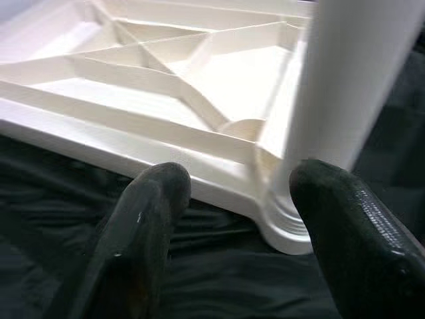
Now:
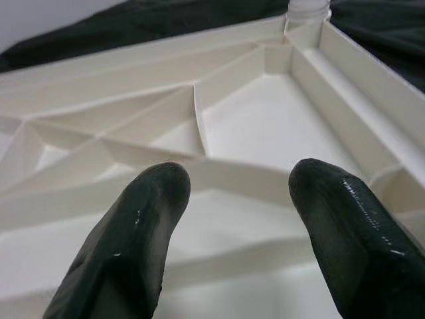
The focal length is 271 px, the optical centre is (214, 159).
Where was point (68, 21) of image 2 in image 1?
out of view
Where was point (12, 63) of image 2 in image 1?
out of view
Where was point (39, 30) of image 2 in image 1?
out of view
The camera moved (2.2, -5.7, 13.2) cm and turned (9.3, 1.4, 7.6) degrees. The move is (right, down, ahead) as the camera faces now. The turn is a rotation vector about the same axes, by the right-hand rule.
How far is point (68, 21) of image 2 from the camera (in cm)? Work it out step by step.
Match in image 1: out of view, so can't triangulate
Estimated depth ≈ 41.4 cm
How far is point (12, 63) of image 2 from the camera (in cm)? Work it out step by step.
Match in image 1: out of view, so can't triangulate
Estimated depth ≈ 34.1 cm
